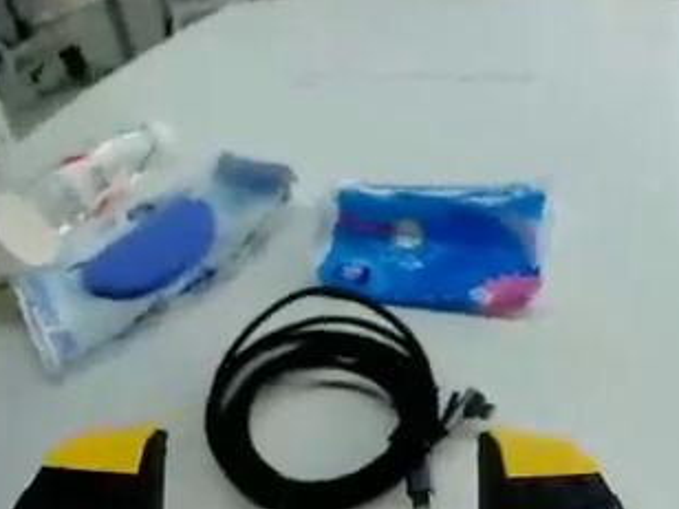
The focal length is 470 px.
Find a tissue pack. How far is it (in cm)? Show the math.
Pixel: (437, 245)
Endpoints: (322, 250), (541, 250)
Span in the image = 541 - 322 = 219 px
Physical span ~ 12.9 cm
Distance = focal length * physical span / span in the image = 470 * 12.9 / 219 = 27.7 cm
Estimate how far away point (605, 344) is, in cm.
19.7
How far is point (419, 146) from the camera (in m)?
0.381
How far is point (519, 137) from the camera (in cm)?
36.5
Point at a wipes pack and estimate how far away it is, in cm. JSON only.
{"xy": [146, 254], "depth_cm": 31.4}
